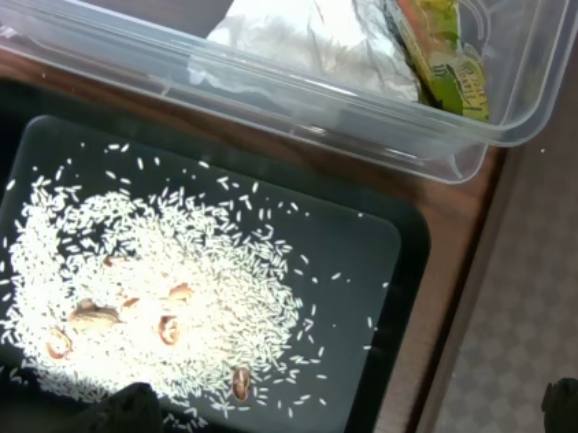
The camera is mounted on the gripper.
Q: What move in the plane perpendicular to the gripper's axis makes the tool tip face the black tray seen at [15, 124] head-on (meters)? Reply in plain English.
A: Pointing the fingers straight at the black tray calls for a shift of 0.206 m to the left and 0.021 m up.
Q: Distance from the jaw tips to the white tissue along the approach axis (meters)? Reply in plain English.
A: The white tissue lies ahead of the gripper tips, along the gripper axis, by 0.219 m.
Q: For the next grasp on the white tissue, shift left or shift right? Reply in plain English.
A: In the photo, the white tissue is found to the left of the gripper.
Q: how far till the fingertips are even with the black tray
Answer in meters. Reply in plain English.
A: Projected onto the approach axis, the distance from the fingertips to the black tray comes to 0.206 m.
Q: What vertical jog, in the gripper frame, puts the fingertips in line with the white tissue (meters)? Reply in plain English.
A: In the wrist view, the vertical jog that puts the tool tip in line with the white tissue is 0.068 m up.
